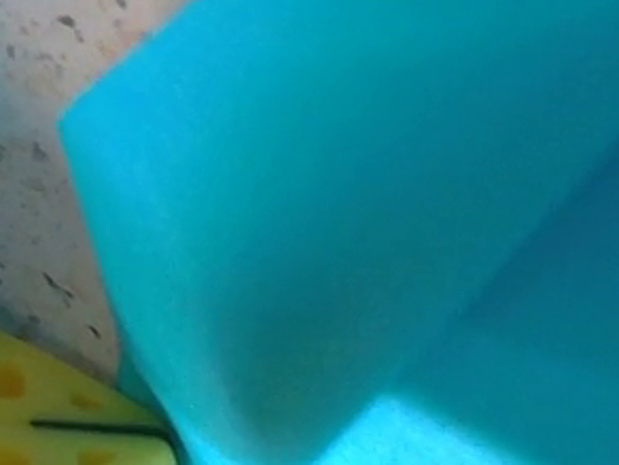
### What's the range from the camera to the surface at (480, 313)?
0.100 m.

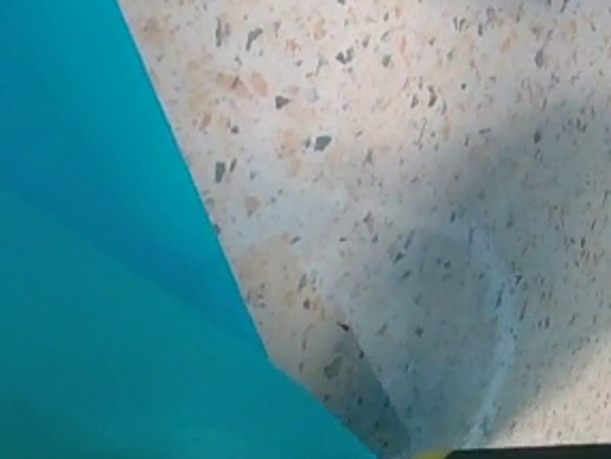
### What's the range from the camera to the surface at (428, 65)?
0.141 m.

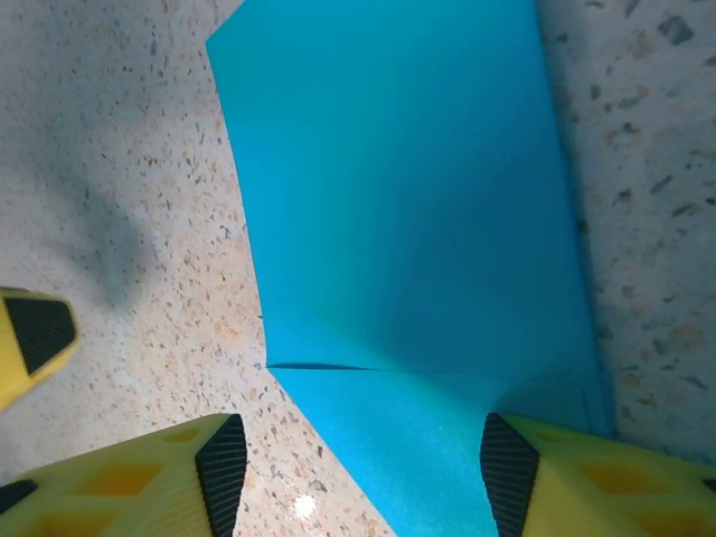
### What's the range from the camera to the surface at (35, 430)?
0.316 m.

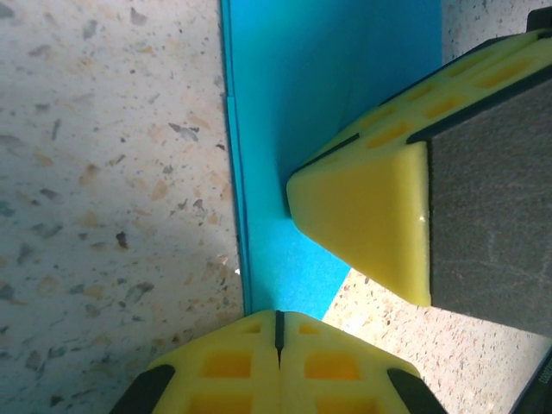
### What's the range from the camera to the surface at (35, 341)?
0.061 m.

